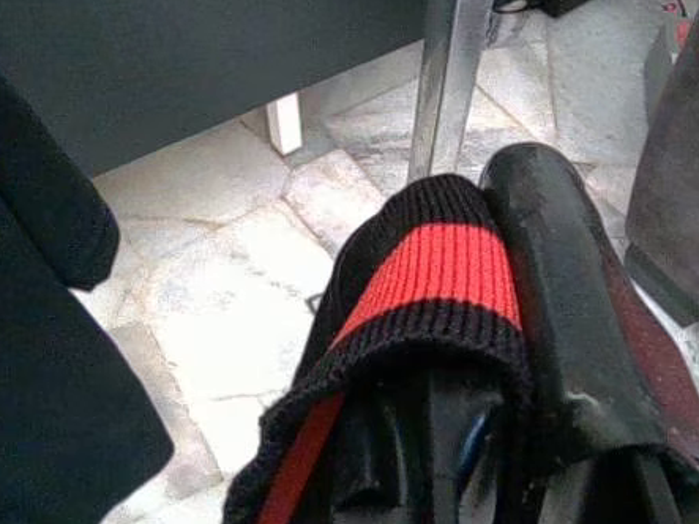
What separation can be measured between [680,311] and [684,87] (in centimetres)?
31.6

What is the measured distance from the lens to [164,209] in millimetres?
939

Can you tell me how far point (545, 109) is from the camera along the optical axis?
102.7 centimetres

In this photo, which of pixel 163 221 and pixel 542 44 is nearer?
pixel 163 221

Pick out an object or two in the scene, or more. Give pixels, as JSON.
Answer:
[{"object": "red-striped cuff", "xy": [429, 281]}]

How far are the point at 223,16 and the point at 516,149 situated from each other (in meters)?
0.599

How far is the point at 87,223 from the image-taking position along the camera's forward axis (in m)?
0.418

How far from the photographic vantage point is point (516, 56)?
1093mm

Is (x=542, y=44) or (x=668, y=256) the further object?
(x=542, y=44)

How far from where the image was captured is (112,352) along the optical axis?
522 mm

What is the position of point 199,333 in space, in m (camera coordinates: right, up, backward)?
(-0.191, -0.091, -0.840)

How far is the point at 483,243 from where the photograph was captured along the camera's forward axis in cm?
6.5

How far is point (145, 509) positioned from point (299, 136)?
54.8cm

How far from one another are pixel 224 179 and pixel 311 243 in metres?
0.175

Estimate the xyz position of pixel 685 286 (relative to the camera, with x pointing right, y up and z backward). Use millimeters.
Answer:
(415, -30, -758)

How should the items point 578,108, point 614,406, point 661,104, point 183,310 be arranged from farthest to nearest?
1. point 578,108
2. point 183,310
3. point 661,104
4. point 614,406

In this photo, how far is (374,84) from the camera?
1.063m

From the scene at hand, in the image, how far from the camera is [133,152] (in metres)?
0.702
